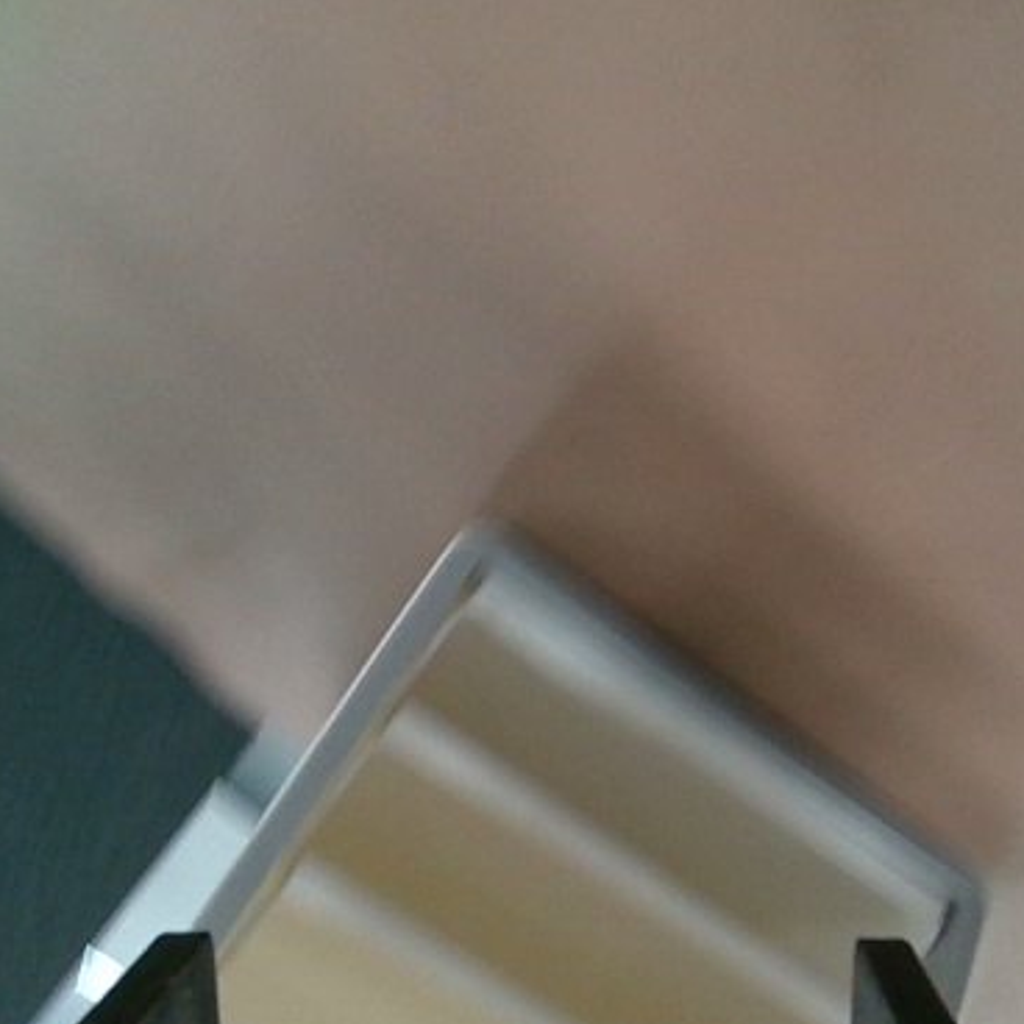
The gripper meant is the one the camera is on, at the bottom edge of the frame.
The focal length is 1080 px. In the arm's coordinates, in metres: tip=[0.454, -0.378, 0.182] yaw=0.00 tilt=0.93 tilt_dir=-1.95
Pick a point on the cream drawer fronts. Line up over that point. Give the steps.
Cream drawer fronts: at (624, 855)
Where the gripper would land: (896, 280)
Gap right in the picture ≈ -0.038 m
Gap up in the picture ≈ -0.231 m
Picture right, in the arm's axes = (cos(yaw), sin(yaw)) = (cos(0.00), sin(0.00)) = (1.000, 0.000)
Picture up, in the arm's axes = (-sin(yaw), cos(yaw)) = (0.000, 1.000)
Move = gap right × picture right + gap up × picture up = -0.038 × (1.000, 0.000) + (-0.231) × (0.000, 1.000) = (-0.038, -0.231) m
Target = tip + move = (0.454, -0.378) + (-0.038, -0.231) = (0.416, -0.609) m
Length of the move = √((-0.038)² + (-0.231)²) = 0.234 m
Lined up before the move (within 0.02 m)? 0.234 ≥ 0.02, so no
